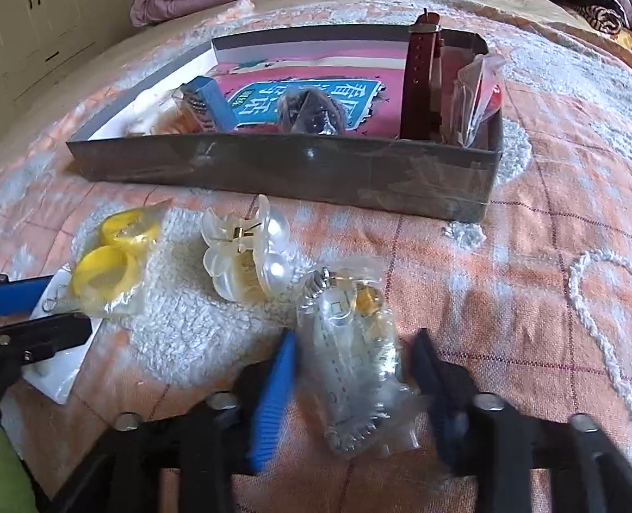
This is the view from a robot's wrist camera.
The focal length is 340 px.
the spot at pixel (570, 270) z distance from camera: 4.5 in
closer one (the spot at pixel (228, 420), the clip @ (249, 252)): the spot at pixel (228, 420)
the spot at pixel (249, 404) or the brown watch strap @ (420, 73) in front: the spot at pixel (249, 404)
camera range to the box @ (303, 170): 6.0 in
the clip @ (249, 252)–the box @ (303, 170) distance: 1.8 in
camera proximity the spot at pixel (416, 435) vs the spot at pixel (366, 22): the spot at pixel (416, 435)
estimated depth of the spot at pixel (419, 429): 3.7 in
